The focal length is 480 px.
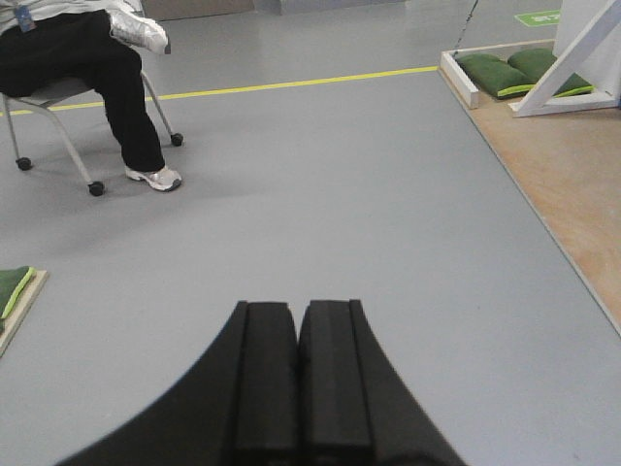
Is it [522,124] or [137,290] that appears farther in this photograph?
[522,124]

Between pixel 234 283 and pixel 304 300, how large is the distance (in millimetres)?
228

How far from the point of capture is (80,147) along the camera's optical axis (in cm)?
233.3

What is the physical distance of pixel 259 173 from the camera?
1941 millimetres

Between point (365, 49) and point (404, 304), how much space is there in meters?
2.115

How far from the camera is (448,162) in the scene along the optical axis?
1.844m

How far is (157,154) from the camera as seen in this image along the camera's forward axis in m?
1.898

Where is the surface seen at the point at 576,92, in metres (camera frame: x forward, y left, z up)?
(2.075, -1.191, 0.511)

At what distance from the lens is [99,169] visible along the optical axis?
2.131 metres

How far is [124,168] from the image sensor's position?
2.101m

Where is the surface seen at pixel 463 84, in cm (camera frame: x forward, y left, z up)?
(220.4, -75.0, 58.0)

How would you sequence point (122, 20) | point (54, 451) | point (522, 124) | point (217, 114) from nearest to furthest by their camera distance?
point (54, 451), point (122, 20), point (522, 124), point (217, 114)

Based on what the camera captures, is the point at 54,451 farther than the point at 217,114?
No

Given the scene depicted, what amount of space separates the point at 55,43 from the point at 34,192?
2.330 ft

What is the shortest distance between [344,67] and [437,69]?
0.520 m

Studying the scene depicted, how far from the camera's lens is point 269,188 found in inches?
72.53

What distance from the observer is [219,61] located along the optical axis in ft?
10.327

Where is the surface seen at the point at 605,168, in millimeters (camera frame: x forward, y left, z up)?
(1660, -1053, 149)

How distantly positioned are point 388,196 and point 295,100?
1.001 metres

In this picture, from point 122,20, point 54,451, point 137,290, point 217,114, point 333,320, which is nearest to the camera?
point 333,320

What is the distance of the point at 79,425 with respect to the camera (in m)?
1.119

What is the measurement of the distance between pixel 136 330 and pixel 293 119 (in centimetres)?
131.1

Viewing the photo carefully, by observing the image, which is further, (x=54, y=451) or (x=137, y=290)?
(x=137, y=290)
